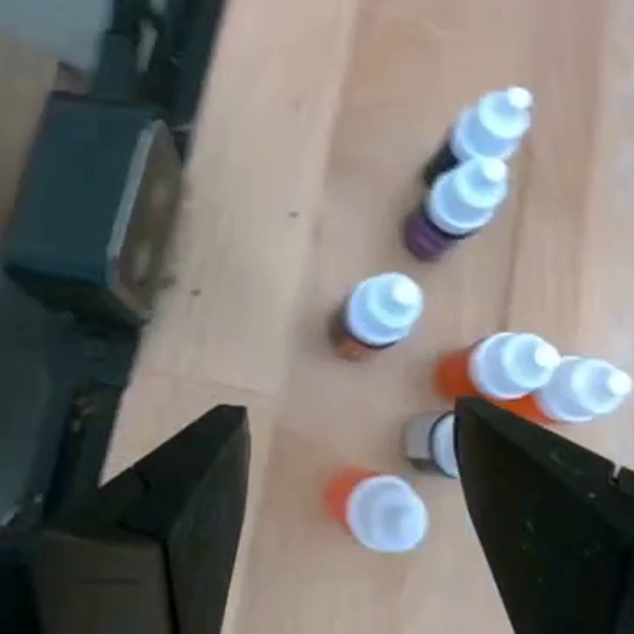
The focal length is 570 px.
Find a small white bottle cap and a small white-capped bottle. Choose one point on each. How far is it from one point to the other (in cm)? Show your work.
Small white bottle cap: at (388, 513), depth ≈ 13.1 cm
Small white-capped bottle: at (379, 314), depth ≈ 14.1 cm
Gap across the image ≈ 4.6 cm
Depth gap = 14.1 − 13.1 = 1.0 cm
Distance = √(gap across the image² + depth gap²) = √(4.6² + 1.0²) = 4.7 cm
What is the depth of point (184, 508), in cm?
6.6
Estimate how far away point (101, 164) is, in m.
0.124
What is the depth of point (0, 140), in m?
0.405
